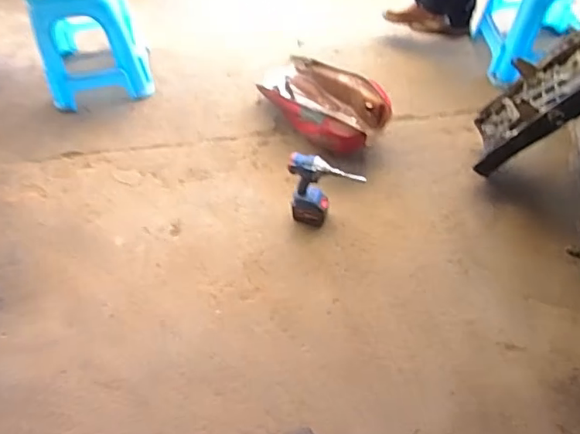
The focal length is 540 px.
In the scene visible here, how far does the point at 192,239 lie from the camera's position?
179.2 centimetres

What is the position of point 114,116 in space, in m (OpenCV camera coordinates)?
(-0.710, -0.407, 2.165)

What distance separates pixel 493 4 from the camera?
90.34 inches

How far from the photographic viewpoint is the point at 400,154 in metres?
1.94

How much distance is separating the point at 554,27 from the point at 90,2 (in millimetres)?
1932

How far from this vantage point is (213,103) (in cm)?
227.2

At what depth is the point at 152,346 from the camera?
160.3cm

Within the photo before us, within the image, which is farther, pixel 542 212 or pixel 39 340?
pixel 542 212

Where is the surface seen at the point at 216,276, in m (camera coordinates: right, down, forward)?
(-0.235, 0.191, 1.708)

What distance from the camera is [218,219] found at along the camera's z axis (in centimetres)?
183.6

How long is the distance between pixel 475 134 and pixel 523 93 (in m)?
0.30

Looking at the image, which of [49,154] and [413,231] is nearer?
[413,231]

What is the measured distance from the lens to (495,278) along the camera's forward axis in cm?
174.8

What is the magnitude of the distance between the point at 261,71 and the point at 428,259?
98.3 cm

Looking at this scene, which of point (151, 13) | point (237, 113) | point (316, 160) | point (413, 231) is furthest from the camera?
point (151, 13)

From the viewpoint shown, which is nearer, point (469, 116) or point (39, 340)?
point (39, 340)

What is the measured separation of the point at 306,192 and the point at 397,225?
0.34 m

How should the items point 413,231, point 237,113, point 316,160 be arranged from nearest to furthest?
point 316,160, point 413,231, point 237,113

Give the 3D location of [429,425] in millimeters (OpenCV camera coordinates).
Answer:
(384, 575, 1476)

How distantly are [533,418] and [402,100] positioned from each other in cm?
135.8

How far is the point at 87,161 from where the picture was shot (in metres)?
2.00

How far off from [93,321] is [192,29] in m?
1.50

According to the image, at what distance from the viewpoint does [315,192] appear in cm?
175.2
